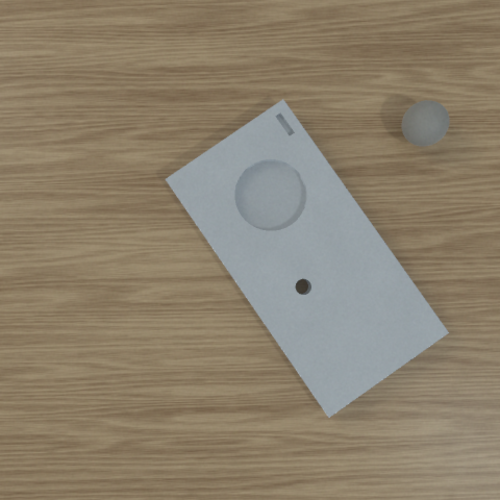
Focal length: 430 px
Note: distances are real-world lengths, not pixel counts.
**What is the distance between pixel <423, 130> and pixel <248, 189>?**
12.3 cm

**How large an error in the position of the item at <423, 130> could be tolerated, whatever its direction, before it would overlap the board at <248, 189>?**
5.5 cm

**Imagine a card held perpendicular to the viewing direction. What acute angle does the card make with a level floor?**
3 degrees

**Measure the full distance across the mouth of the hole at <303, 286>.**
1.1 cm

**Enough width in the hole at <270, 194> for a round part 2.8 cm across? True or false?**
True

